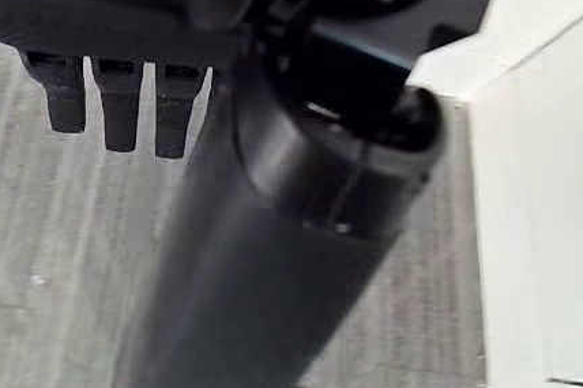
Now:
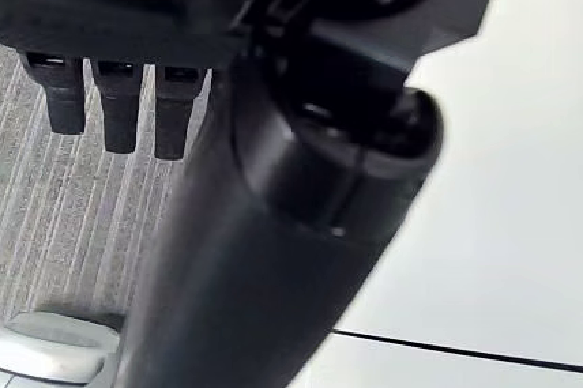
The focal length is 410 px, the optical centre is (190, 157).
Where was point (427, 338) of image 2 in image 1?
out of view
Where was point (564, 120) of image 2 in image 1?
out of view
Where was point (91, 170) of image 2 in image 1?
hidden
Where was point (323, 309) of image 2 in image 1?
on the gripper
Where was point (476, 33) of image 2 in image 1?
on the gripper
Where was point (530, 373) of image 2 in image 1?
out of view
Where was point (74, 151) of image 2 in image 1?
hidden
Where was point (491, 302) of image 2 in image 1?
out of view
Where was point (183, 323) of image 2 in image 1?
on the gripper
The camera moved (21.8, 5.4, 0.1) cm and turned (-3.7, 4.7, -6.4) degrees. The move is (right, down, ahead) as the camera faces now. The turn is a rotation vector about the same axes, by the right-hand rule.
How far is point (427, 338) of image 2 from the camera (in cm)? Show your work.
In image 1: out of view, so can't triangulate
Depth ≈ 32.0 cm
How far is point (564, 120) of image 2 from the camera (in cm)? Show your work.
In image 1: out of view, so can't triangulate
Depth ≈ 23.4 cm
